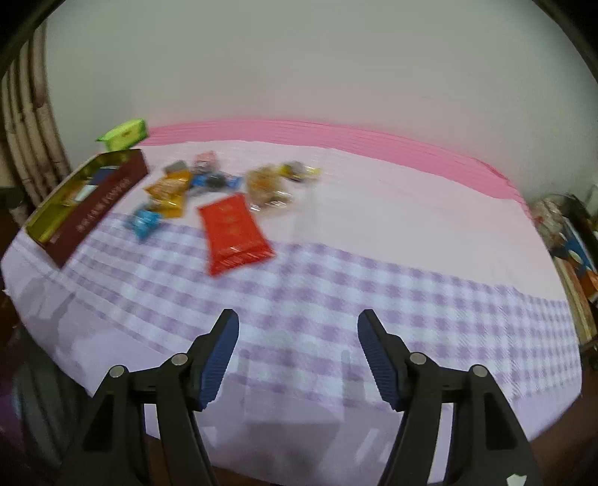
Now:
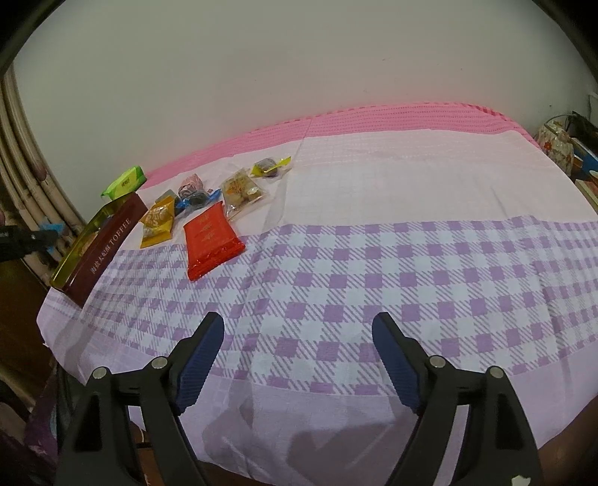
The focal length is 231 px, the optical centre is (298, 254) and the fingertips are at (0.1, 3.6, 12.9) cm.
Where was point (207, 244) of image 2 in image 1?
[232, 240]
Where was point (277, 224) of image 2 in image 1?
[307, 239]
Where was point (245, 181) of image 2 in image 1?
[275, 180]
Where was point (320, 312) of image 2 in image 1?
[348, 337]
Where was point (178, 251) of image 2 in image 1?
[190, 235]
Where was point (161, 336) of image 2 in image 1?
[170, 331]
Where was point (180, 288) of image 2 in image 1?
[194, 281]
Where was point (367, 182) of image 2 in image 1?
[389, 218]
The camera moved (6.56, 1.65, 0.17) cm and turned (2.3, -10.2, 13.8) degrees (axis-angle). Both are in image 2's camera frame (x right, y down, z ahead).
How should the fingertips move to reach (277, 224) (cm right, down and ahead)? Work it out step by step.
Match in image 1: (307, 239)
Lens distortion: small
Without the rotation = (307, 239) rotated by (-2.3, 10.2, -13.8) degrees = (346, 241)
Parallax in x = 346 - 277 = 69 px
Pixels from centre = 346 - 298 = 48 px
Depth = (focal length × move right - pixels from centre × move ahead) / parallax = (231 × 6.56 - 48 × 0.17) / 69 = (1515.36 - 8.16) / 69 = 1507.2 / 69 = 21.8 cm
Right of the camera = (x - centre x) × depth / focal length = (277 - 298) × 21.8 / 231 = -2.0 cm
Down from the camera = (y - centre y) × depth / focal length = (224 - 254) × 21.8 / 231 = -2.8 cm
Offset = (right, down, depth) - fingertips = (-2.0, -2.8, 21.8) - (0.1, 3.6, 12.9) = (-2.1, -6.4, 8.9) cm
If I closed now, would that point be between the fingertips? no
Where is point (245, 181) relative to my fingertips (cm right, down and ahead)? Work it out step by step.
Match in image 1: (275, 180)
Lens distortion: small
Without the rotation = (275, 180) rotated by (-2.3, 10.2, -13.8) degrees = (300, 193)
Parallax in x = 300 - 245 = 55 px
Pixels from centre = 300 - 298 = 2 px
Depth = (focal length × move right - pixels from centre × move ahead) / parallax = (231 × 6.56 - 2 × 0.17) / 55 = (1515.36 - 0.34) / 55 = 1515.02 / 55 = 27.5 cm
Right of the camera ≈ -6.6 cm
Down from the camera ≈ -9.2 cm
Offset = (right, down, depth) - fingertips = (-6.6, -9.2, 27.5) - (0.1, 3.6, 12.9) = (-6.7, -12.8, 14.6) cm
If I closed now, would that point be between the fingertips? no
